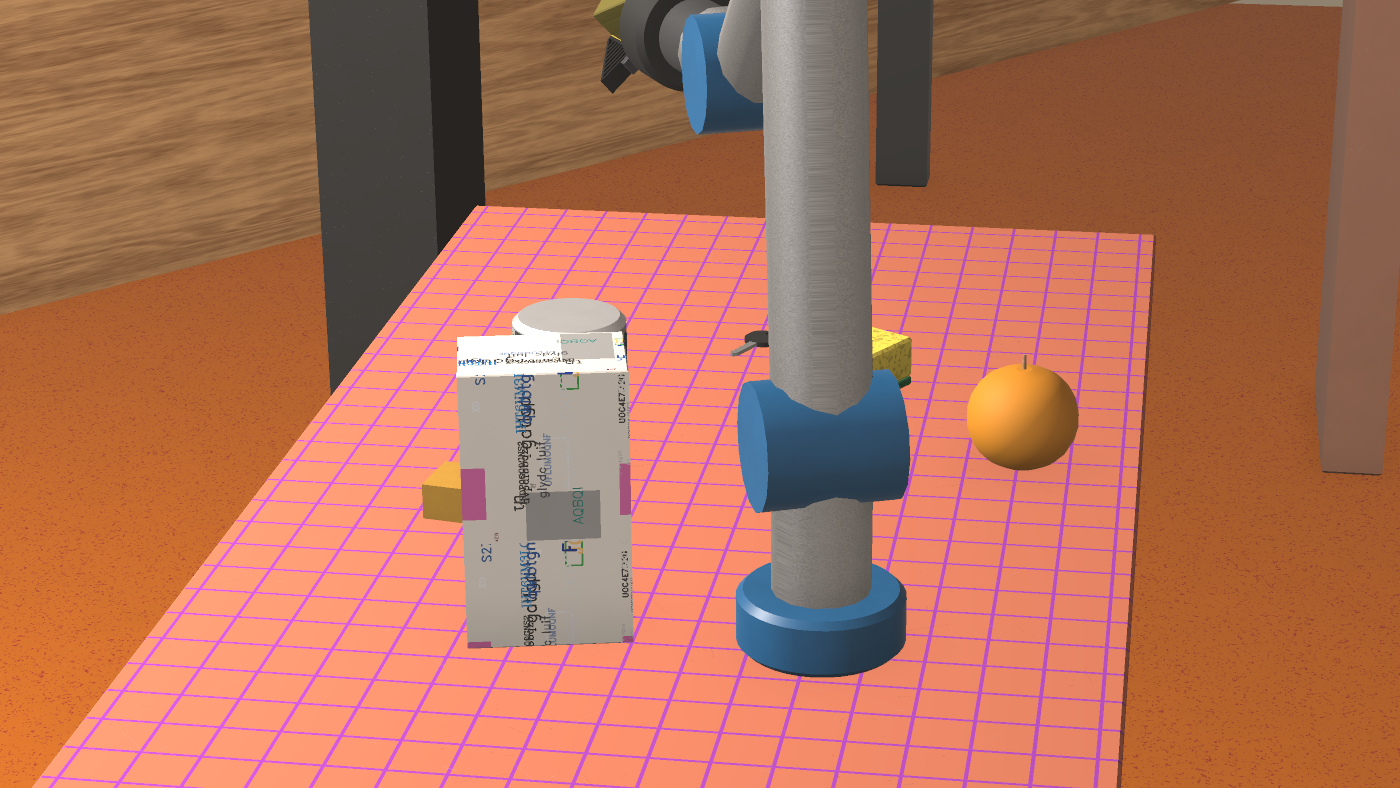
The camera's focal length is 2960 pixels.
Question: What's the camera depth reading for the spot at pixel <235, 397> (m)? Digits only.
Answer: 4.21

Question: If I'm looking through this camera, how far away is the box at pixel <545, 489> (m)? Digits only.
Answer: 1.68

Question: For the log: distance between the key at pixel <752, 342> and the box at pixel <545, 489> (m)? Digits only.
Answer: 0.52

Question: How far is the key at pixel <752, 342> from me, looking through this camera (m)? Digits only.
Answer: 2.17

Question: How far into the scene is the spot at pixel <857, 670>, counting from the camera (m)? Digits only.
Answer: 1.67

